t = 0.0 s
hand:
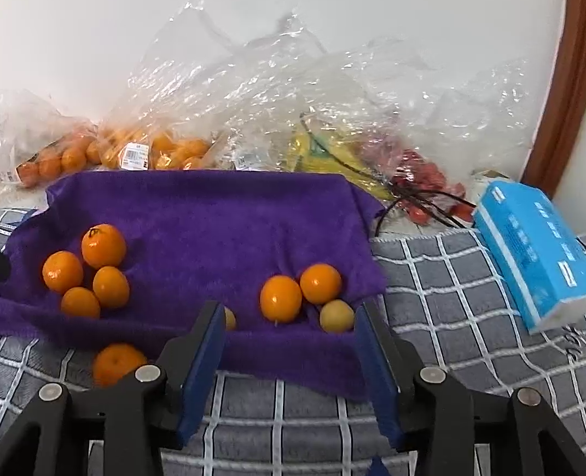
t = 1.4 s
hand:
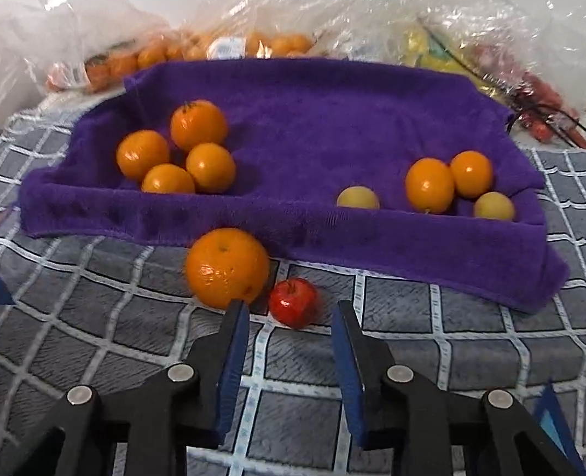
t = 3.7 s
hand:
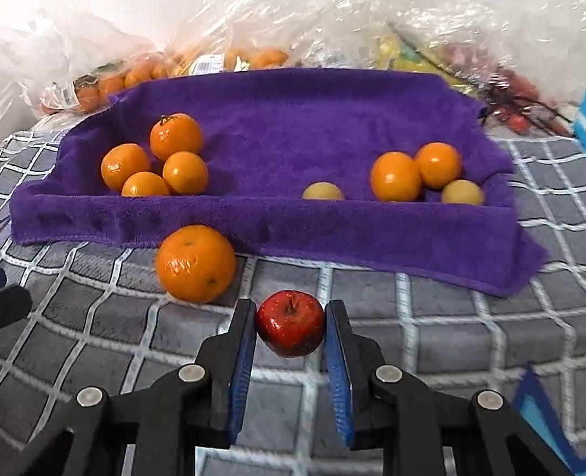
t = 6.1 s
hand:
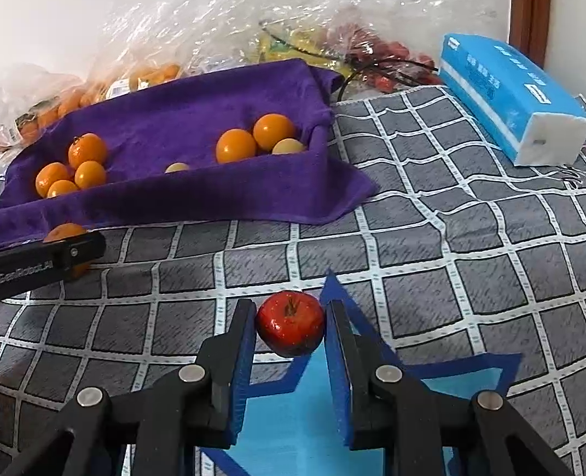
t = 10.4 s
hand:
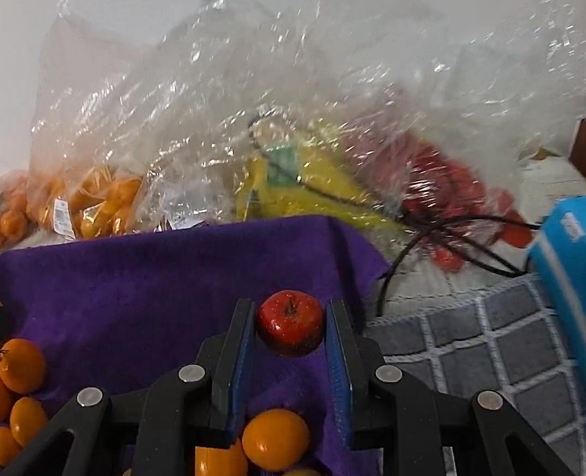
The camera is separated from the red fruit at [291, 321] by 10.9 centimeters.
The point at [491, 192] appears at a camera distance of 23.5 centimeters.
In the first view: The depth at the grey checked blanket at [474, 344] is 24.3 centimeters.
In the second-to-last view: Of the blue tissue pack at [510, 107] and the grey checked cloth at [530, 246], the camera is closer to the grey checked cloth.
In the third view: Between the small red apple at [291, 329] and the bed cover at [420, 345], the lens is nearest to the small red apple.
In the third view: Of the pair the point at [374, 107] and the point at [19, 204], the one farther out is the point at [374, 107].
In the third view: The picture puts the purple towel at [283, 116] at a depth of 30.8 centimeters.
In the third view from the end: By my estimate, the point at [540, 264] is 16.8 centimeters from the camera.
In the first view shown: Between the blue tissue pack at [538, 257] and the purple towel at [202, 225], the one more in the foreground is the blue tissue pack.
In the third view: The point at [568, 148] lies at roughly 23.5 centimeters from the camera.
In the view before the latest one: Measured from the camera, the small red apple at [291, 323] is 10.4 centimeters away.
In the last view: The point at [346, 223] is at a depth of 24.3 centimeters.
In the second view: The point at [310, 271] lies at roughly 18.6 centimeters from the camera.
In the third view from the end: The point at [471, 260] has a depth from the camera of 16.3 centimeters.
